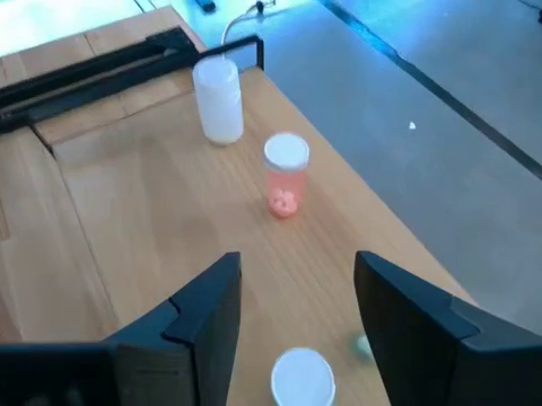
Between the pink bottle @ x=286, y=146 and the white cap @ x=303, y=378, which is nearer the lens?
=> white cap
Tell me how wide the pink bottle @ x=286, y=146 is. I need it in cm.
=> 2.3
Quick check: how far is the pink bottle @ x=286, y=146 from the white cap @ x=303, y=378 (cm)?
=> 12.7
